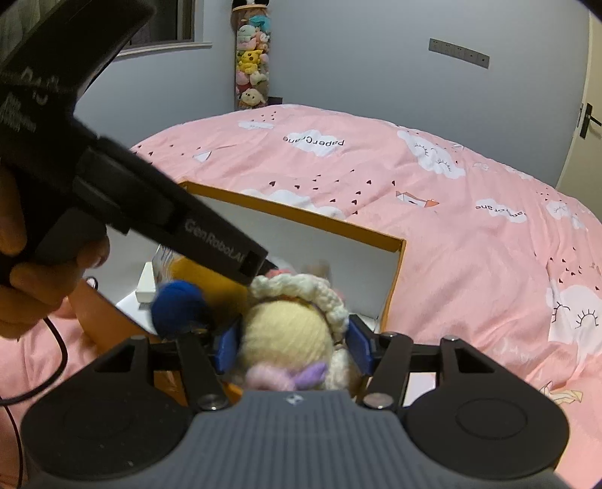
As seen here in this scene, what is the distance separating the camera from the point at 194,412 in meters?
0.05

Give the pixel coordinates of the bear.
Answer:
[179, 309]

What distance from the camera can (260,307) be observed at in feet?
0.41

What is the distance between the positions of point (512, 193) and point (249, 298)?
91.1 cm

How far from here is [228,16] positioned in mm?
1549

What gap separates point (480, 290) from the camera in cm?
29.4

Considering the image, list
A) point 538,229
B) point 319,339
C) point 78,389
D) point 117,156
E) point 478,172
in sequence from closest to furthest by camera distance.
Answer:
point 78,389 → point 117,156 → point 319,339 → point 538,229 → point 478,172

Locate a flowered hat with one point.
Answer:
(286, 335)

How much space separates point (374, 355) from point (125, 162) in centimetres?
10.4

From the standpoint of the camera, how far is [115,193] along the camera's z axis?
0.07 metres

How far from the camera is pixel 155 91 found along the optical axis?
137.2 cm

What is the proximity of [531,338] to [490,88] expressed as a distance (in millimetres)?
1890

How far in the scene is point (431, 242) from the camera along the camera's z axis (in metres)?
0.35

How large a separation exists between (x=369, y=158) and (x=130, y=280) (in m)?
0.59

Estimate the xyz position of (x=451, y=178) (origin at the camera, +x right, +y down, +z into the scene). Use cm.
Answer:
(44.1, -21.3, 69.3)

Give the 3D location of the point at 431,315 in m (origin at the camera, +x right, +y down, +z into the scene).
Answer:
(0.158, 0.073, 0.296)

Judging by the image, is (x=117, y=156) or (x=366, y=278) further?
(x=366, y=278)

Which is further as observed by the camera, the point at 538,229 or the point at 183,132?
the point at 183,132

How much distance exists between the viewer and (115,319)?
0.16m
